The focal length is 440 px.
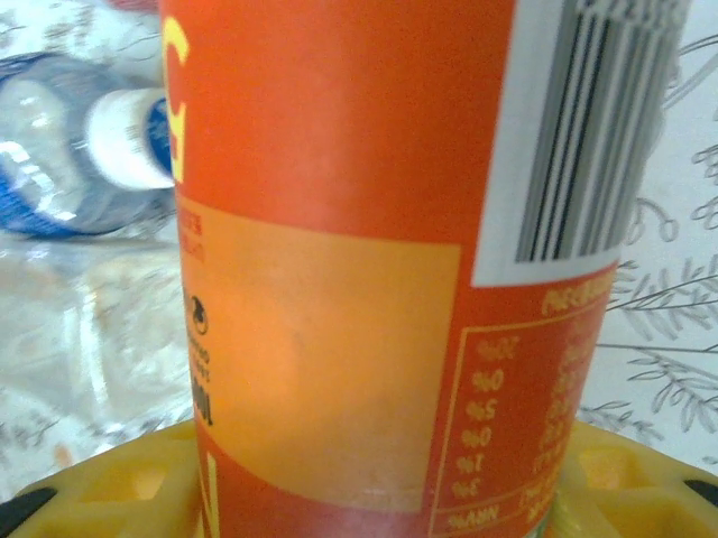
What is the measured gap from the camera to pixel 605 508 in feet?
0.183

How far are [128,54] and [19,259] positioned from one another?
94mm

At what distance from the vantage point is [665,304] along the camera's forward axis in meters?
0.115

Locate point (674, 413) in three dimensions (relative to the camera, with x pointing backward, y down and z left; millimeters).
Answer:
(-118, 40, -85)

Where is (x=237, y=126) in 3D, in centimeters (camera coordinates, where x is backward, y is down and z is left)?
(-4.2, -1.4, 1.2)

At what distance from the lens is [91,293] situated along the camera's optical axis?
0.127 meters

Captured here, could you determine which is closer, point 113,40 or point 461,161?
point 461,161

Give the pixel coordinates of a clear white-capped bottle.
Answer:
(67, 157)

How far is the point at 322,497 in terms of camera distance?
0.050 meters

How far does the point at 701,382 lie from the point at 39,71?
21.2cm

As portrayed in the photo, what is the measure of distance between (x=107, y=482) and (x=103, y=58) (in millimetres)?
191

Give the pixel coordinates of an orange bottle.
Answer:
(338,224)

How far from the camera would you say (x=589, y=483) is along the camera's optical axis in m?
0.061

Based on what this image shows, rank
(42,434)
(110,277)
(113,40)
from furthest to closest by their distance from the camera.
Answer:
(42,434), (113,40), (110,277)

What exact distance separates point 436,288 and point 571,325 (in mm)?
18

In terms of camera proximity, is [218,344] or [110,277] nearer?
[218,344]

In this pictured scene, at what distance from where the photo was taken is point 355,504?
0.161 feet

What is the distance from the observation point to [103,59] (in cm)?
18.8

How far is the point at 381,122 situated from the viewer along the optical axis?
0.125ft
